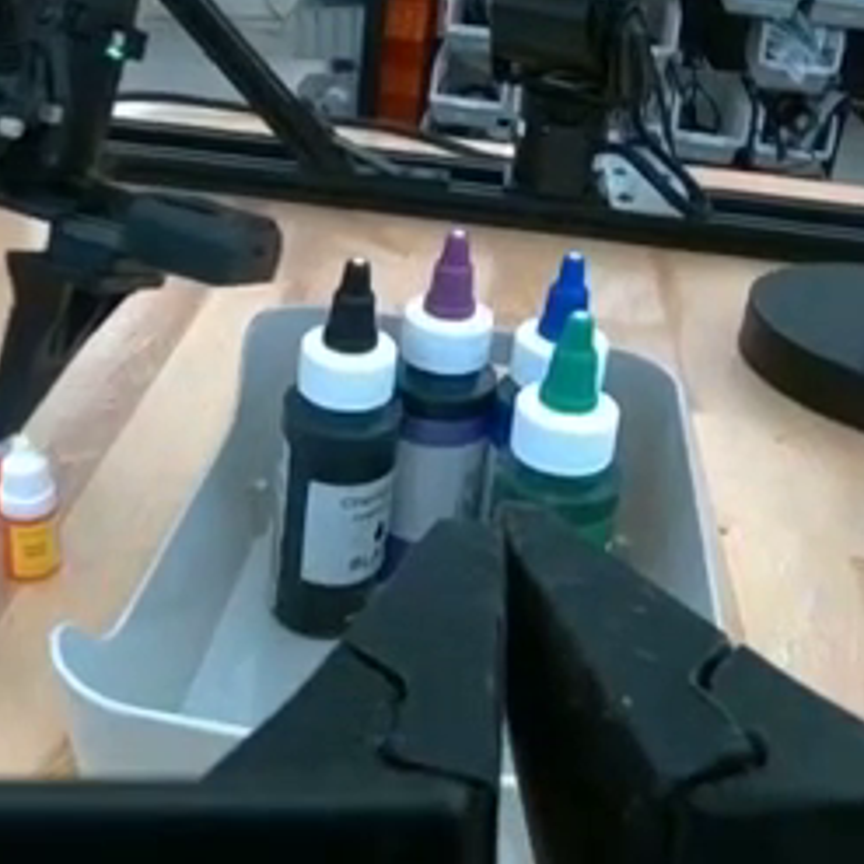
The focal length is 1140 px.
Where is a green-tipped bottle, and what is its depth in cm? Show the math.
Pixel: (557, 473)
Edges: (512, 428), (617, 428)
Apparent size = 617 - 512 = 105 px
Real size ≈ 2.7 cm
Distance from the camera = focal length * real size / apparent size = 1140 * 2.7 / 105 = 29.3 cm
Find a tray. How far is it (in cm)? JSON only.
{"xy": [190, 673], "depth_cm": 32.8}
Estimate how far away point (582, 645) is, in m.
0.07
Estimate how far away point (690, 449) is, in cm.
32.4
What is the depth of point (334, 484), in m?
0.32
